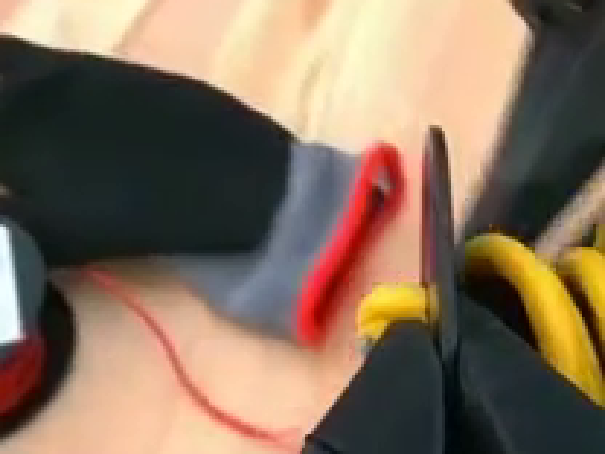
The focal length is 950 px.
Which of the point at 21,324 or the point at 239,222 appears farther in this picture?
the point at 239,222

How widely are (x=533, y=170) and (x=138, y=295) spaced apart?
0.184 meters

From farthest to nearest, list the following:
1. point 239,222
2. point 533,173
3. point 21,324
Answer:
point 239,222, point 21,324, point 533,173

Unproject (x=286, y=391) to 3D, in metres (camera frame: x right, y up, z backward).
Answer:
(-0.004, -0.049, -0.288)

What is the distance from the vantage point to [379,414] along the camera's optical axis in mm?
78

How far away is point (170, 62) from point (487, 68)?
129 millimetres

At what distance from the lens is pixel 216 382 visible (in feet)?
0.962

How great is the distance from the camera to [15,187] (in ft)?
1.093

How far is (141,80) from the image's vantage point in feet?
1.161

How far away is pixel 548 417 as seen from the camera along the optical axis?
7.7cm

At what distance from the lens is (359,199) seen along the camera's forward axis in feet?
0.998

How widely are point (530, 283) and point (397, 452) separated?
5.3cm

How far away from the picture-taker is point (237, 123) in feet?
1.095

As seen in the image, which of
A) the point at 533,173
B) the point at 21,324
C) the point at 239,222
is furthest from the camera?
the point at 239,222

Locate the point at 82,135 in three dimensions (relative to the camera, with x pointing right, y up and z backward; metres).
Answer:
(-0.078, 0.033, -0.342)

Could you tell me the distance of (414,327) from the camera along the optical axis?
9.9 cm

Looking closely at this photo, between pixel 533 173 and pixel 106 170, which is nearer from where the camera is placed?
pixel 533 173

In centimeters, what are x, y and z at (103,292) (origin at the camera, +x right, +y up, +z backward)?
(-6.6, -2.2, -32.1)

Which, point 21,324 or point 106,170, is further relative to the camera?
point 106,170

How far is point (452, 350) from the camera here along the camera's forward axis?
3.63 inches

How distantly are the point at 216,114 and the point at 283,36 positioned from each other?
0.071 meters

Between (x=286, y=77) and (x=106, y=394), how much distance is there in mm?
148

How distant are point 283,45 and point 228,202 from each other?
4.02 inches
